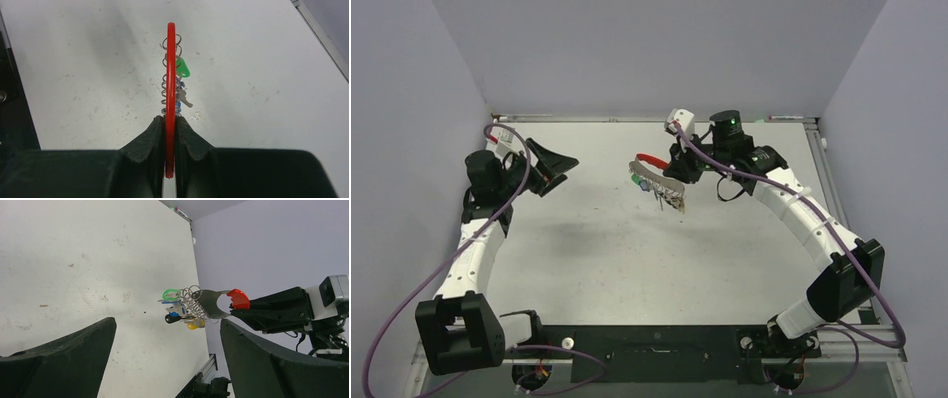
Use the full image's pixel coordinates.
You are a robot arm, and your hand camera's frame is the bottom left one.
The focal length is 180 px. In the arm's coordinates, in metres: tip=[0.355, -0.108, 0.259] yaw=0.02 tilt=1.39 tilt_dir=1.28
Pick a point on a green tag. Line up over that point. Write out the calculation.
Green tag: at (171, 295)
Where the gripper would land: (30, 337)
Error right in the image ~ 0.137 m
Error up in the image ~ 0.082 m
Image right, in the arm's axes = (cos(yaw), sin(yaw)) = (cos(0.02), sin(0.02)) = (1.000, 0.020)
Image up, in the arm's axes = (-sin(yaw), cos(yaw)) = (-0.020, 1.000)
Move = error right * image right + error up * image up = 0.137 * (1.000, 0.020) + 0.082 * (-0.020, 1.000) = (0.135, 0.085) m
Target = tip + move = (0.355, -0.108) + (0.135, 0.085) = (0.490, -0.023) m
Distance to move = sqrt(0.135**2 + 0.085**2) = 0.160 m
Lined up before moving (within 0.02 m)? 0.160 >= 0.02, so no
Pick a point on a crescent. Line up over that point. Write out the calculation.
Crescent: at (210, 303)
Where the gripper would land: (30, 337)
Error right in the image ~ 0.154 m
Error up in the image ~ 0.061 m
Image right, in the arm's axes = (cos(yaw), sin(yaw)) = (cos(0.02), sin(0.02)) = (1.000, 0.020)
Image up, in the arm's axes = (-sin(yaw), cos(yaw)) = (-0.020, 1.000)
Move = error right * image right + error up * image up = 0.154 * (1.000, 0.020) + 0.061 * (-0.020, 1.000) = (0.153, 0.064) m
Target = tip + move = (0.355, -0.108) + (0.153, 0.064) = (0.508, -0.044) m
Distance to move = sqrt(0.153**2 + 0.064**2) = 0.166 m
Lined up before moving (within 0.02 m)? 0.166 >= 0.02, so no
